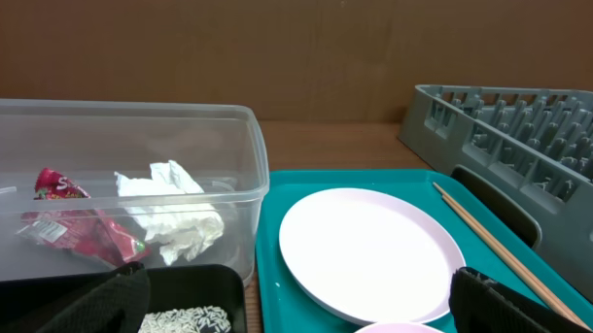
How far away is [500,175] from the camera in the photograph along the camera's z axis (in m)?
0.41

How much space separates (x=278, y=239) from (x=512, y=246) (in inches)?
10.59

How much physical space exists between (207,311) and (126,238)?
0.09 meters

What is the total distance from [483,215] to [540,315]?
0.39m

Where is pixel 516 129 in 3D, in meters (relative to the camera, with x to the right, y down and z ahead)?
(0.440, -0.074, 0.619)

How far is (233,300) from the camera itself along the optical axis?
0.25 m

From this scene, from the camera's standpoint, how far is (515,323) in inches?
2.63

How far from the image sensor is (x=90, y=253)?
0.23 m

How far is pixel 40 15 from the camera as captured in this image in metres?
0.48

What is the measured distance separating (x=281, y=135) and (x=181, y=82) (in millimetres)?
200

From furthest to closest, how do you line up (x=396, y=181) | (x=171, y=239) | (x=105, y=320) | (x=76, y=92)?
(x=76, y=92) → (x=396, y=181) → (x=171, y=239) → (x=105, y=320)

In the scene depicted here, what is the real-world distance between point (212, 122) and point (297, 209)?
14.3cm

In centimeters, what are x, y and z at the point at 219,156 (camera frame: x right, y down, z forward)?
(-9.7, -1.2, 40.0)

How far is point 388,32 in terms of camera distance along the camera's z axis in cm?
57.9

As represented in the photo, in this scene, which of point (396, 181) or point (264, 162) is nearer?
point (264, 162)

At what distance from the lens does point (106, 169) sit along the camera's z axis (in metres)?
0.38

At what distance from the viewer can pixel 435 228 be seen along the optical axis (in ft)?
1.14

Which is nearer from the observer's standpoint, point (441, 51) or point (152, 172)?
point (152, 172)

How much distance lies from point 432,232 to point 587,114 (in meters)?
0.64

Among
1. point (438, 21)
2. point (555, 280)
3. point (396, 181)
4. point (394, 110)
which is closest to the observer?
point (555, 280)

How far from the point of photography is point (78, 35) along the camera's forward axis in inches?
19.60

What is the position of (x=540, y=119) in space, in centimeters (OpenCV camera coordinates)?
(48.8, -9.4, 61.9)

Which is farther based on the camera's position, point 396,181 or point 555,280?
point 396,181
